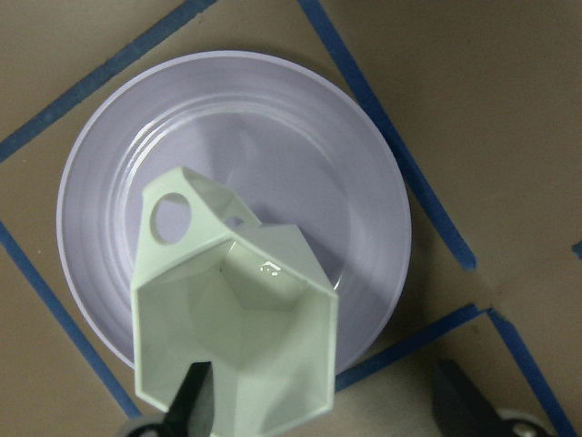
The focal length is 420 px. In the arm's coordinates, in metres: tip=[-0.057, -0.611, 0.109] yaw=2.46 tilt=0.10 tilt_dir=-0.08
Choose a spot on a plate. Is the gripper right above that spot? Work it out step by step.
Plate: at (251, 120)
Where the gripper would land: (326, 365)
Error right in the image ≈ -0.045 m
Error up in the image ≈ 0.101 m
Image right, in the arm's axes = (cos(yaw), sin(yaw)) = (cos(2.46), sin(2.46)) = (-0.777, 0.630)
Image up, in the arm's axes = (-sin(yaw), cos(yaw)) = (-0.630, -0.777)
Move = error right × image right + error up × image up = -0.045 × (-0.777, 0.630) + 0.101 × (-0.630, -0.777) = (-0.029, -0.107) m
New position = tip + move = (-0.057, -0.611) + (-0.029, -0.107) = (-0.086, -0.718) m
Distance to move = √((-0.029)² + (-0.107)²) = 0.111 m
Lined up (within 0.02 m)? 0.111 ≥ 0.02, so no
